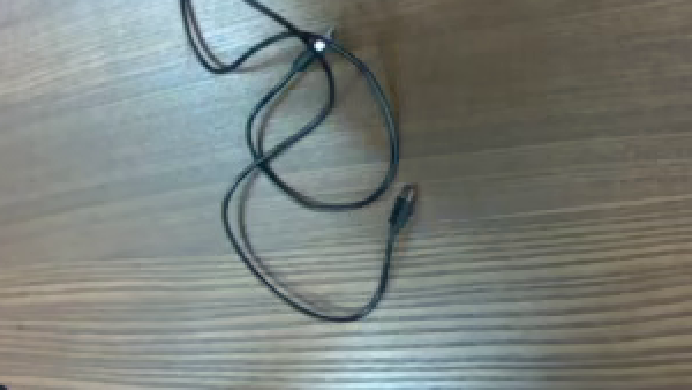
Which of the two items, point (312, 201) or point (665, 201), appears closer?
point (665, 201)

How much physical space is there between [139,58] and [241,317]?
177 millimetres

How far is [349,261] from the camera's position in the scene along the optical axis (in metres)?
0.449

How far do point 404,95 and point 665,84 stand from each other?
0.135 metres

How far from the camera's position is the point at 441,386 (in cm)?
44.4

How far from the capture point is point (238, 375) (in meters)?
0.505

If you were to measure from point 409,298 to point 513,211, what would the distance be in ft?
0.274

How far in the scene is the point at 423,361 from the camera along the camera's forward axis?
1.460 feet

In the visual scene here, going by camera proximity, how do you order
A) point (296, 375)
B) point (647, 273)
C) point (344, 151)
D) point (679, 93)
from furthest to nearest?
point (296, 375) > point (344, 151) > point (647, 273) > point (679, 93)

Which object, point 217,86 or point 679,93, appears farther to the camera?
point 217,86

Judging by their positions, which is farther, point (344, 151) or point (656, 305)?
point (344, 151)

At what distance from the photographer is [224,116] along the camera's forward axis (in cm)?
46.2

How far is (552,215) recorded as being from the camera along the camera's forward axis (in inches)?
15.39

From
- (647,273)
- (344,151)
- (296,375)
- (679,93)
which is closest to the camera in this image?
(679,93)

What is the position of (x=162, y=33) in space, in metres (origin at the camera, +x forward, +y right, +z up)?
(0.466, -0.113, 0.100)

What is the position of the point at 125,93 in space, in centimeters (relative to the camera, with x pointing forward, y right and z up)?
(48.9, -14.1, 6.6)

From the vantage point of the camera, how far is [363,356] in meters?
0.461

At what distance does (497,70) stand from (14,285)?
396 millimetres

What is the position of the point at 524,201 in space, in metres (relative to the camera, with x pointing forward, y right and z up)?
(0.396, 0.096, -0.003)

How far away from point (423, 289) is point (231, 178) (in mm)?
137

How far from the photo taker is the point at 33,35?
0.510m

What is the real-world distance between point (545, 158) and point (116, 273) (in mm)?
306

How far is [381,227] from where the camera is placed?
1.426 feet
